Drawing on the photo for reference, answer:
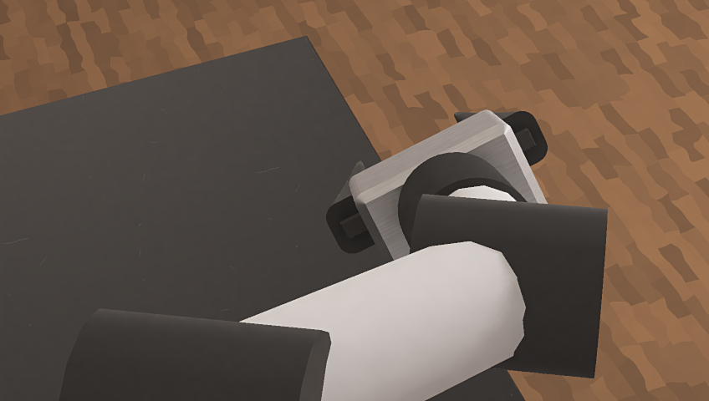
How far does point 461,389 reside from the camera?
3.655 ft

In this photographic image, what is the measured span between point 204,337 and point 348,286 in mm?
65

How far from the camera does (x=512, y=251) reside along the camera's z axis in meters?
0.459

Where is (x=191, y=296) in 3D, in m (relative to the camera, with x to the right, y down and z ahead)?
(-0.140, 0.083, 1.204)

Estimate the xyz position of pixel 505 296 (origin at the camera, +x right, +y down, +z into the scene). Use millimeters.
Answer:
(48, 31, 450)

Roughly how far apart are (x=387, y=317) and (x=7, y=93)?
7.129 feet

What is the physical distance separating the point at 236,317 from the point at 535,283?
750 mm

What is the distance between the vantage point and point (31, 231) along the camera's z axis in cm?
127.5

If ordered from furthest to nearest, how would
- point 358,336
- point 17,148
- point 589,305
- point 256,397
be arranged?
point 17,148
point 589,305
point 358,336
point 256,397

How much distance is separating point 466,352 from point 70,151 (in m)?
0.973

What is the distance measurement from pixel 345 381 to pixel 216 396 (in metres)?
0.049

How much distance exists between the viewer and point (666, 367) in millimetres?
1950

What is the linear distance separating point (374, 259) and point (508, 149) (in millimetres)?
612

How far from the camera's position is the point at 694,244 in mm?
2123

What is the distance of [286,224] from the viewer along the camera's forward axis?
1.264 m

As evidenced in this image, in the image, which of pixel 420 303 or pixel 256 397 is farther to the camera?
pixel 420 303

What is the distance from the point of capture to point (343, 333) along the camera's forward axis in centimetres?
40.5

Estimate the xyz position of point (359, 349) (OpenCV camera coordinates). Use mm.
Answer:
(2, 43, 405)

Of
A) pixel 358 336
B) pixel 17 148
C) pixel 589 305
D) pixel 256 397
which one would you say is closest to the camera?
pixel 256 397

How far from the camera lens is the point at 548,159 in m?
2.281

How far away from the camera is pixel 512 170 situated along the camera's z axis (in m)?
0.622
